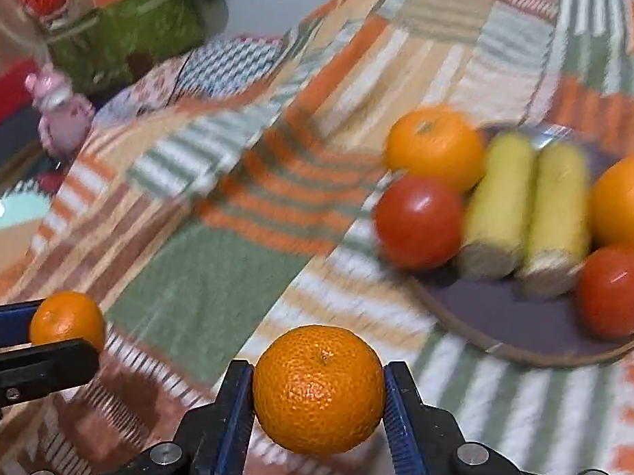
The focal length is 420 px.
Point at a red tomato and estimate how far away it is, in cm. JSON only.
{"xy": [415, 215], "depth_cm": 20.1}
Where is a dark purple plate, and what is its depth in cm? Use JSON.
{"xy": [496, 317], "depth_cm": 20.4}
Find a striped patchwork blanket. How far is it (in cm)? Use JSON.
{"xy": [214, 222], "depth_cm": 29.6}
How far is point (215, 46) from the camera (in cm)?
80.9
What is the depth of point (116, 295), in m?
0.261
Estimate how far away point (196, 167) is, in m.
0.330
